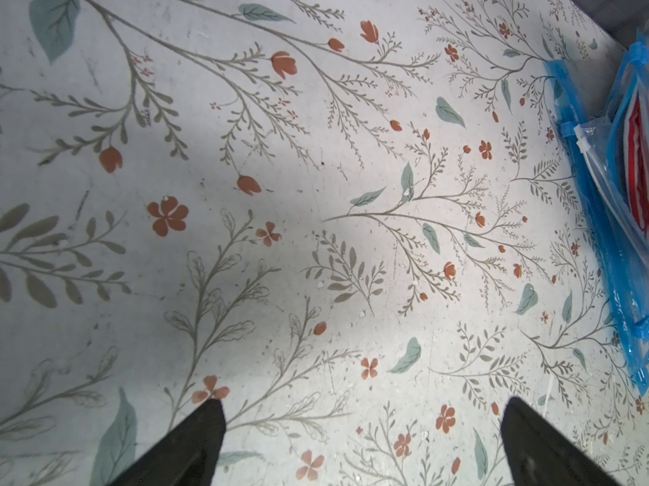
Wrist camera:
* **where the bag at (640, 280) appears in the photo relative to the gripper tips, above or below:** above
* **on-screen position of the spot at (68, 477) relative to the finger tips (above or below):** below
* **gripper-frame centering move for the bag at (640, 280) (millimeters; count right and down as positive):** 281, 65
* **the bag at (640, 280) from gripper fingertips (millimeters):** 340
